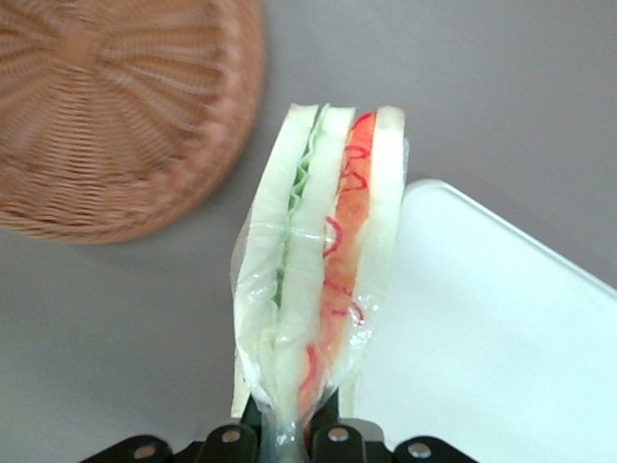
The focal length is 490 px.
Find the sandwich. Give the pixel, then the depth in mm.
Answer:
(319, 259), 146 mm

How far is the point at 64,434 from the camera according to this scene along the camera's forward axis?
19.87 inches

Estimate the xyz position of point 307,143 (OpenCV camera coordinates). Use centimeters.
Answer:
(0.0, -3.1, 17.6)

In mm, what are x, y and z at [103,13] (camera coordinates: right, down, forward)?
(-158, -169, 388)

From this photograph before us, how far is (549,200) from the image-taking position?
1.382ft

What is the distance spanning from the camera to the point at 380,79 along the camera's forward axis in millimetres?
403

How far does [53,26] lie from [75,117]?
0.226 ft

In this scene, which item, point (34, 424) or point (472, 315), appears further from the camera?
point (34, 424)

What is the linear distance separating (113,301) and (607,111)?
0.472 metres

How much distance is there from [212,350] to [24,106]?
0.265 metres

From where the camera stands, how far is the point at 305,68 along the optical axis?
403mm

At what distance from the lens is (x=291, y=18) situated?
0.393m

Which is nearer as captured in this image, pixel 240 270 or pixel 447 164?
pixel 240 270

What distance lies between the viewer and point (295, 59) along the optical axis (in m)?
0.401

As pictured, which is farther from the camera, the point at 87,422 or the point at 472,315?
the point at 87,422

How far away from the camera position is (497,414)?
18.70 inches

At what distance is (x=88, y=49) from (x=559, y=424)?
0.553 meters

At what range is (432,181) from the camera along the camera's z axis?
41.9 cm
